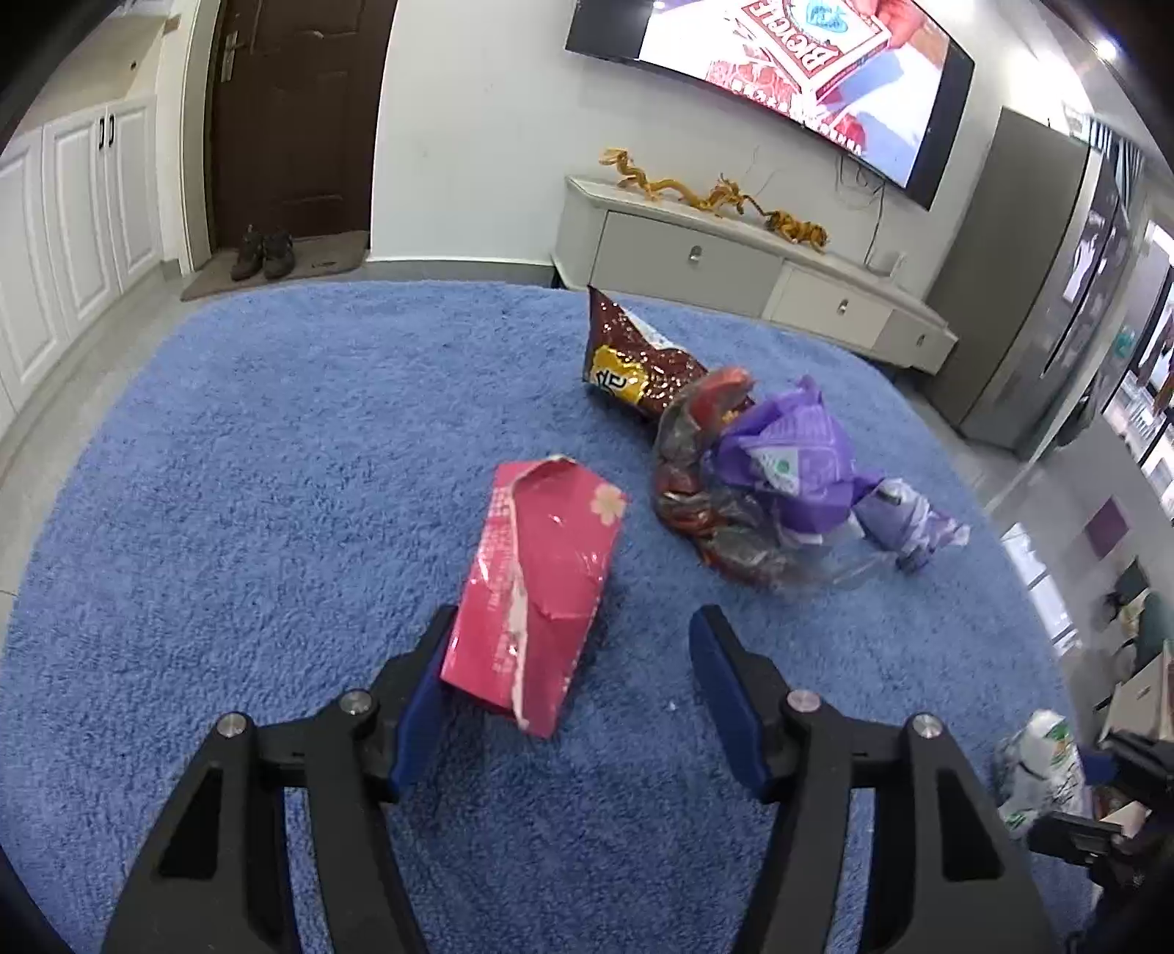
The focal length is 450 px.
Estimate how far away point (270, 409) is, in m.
0.17
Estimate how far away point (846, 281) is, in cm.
123.5
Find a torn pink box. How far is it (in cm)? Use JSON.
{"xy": [535, 587], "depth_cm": 10.6}
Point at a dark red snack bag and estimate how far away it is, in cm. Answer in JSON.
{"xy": [638, 360], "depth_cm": 18.2}
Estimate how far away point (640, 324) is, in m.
0.20
